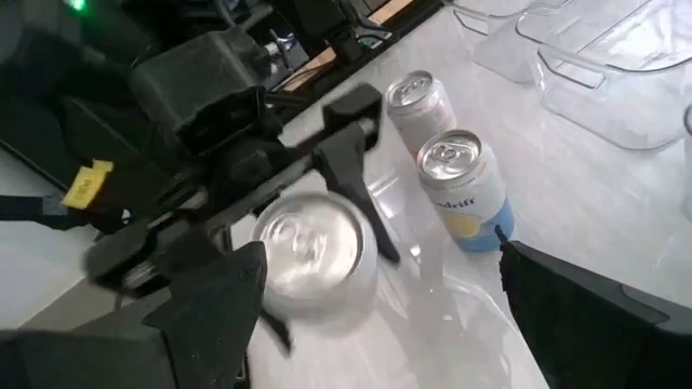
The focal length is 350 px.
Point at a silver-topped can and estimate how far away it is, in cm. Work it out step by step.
Position in the image: (460, 176)
Opposite edges: (434, 204), (501, 179)
Apparent size = √((501 − 434)² + (204 − 179)²) = 72 px
Actual size ≈ 5.9 cm
Depth = focal length × actual size / apparent size = 350 × 5.9 / 72 = 28.7 cm
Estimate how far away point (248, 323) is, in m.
0.093
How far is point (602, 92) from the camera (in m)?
0.401
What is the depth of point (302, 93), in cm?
72.0
